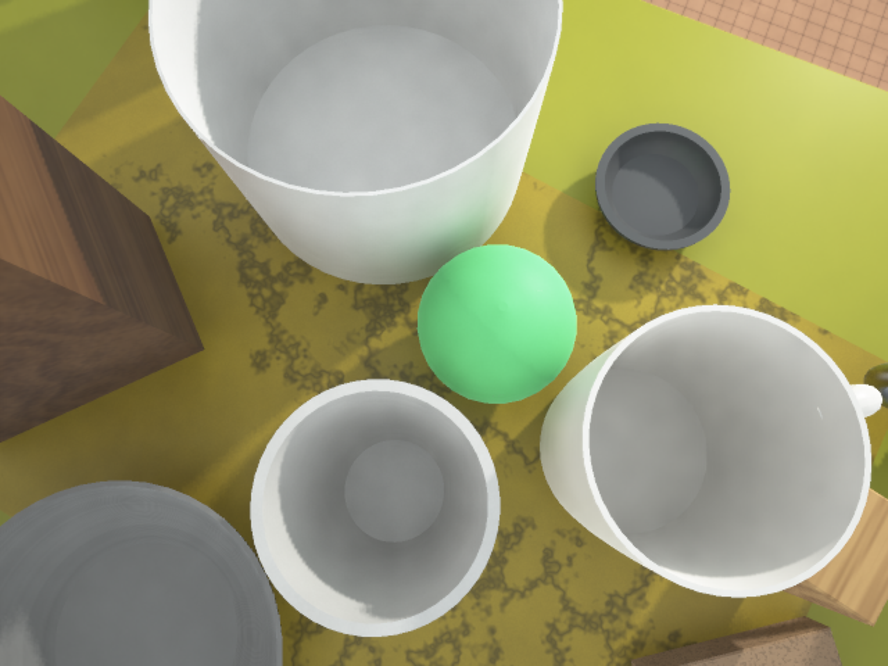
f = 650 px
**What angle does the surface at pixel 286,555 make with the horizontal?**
84°

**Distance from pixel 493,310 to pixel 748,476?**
4.8 in

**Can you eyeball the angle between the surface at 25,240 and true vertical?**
0°

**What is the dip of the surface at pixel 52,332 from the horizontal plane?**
90°

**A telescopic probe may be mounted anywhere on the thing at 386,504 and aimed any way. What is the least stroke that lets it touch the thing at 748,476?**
1.0 in

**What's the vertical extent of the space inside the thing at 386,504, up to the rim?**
3.2 in

